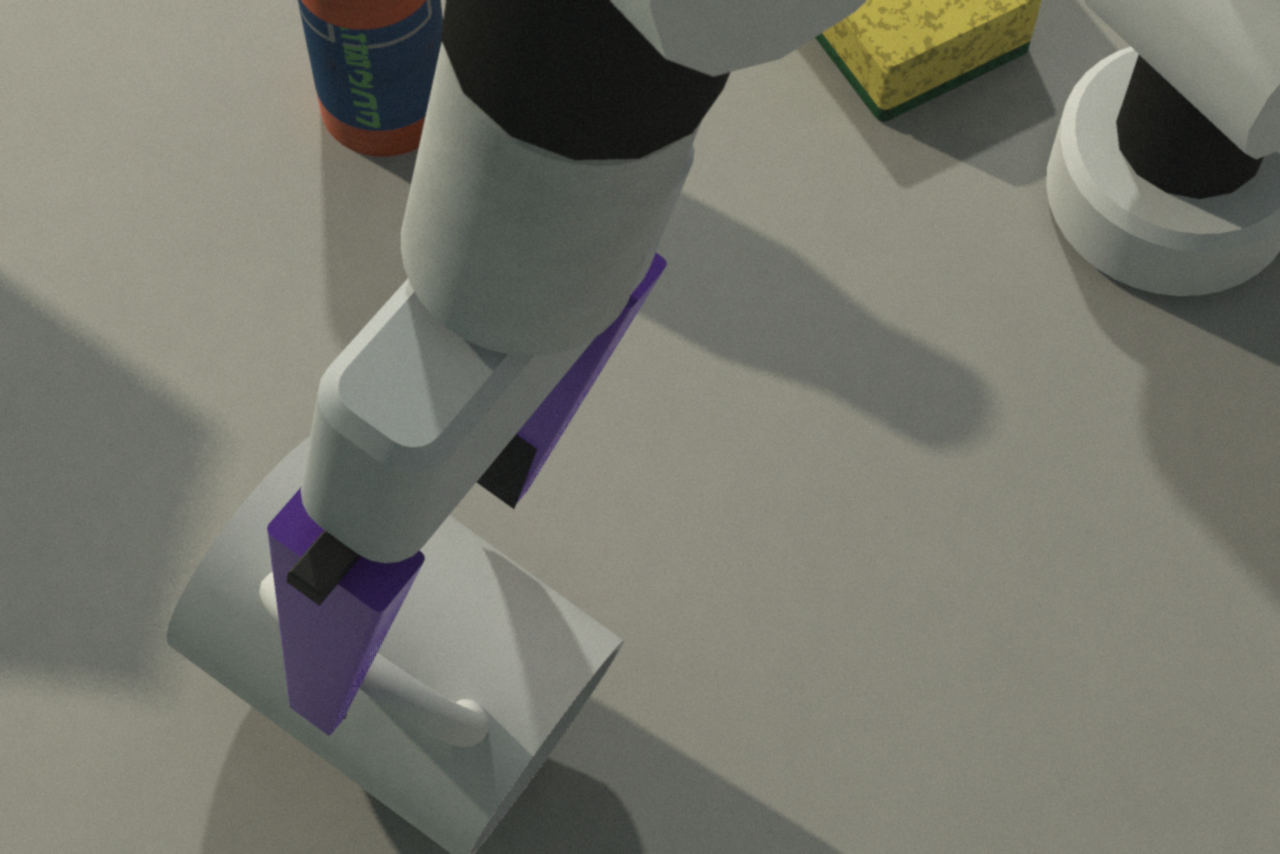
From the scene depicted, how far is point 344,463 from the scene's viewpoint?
1.383 feet

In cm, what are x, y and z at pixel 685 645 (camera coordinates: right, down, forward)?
(1.4, 6.5, 67.5)

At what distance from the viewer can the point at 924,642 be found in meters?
0.676

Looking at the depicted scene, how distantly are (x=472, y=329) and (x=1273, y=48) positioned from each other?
0.306 m

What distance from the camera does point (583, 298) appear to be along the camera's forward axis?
0.404 meters

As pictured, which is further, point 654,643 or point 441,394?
point 654,643

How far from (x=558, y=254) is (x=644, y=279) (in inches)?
4.60

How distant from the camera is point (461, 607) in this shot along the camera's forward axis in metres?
0.589

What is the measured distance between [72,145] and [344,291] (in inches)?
4.34

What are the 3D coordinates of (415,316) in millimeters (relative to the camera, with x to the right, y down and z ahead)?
(-42, -21, 423)

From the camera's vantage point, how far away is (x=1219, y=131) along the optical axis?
67.6 centimetres

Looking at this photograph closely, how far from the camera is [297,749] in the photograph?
659mm

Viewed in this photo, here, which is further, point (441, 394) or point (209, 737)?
point (209, 737)

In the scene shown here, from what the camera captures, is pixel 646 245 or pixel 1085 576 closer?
pixel 646 245

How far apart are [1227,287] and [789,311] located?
0.142m

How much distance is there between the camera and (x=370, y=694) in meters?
0.548

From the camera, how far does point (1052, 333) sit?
2.380 ft
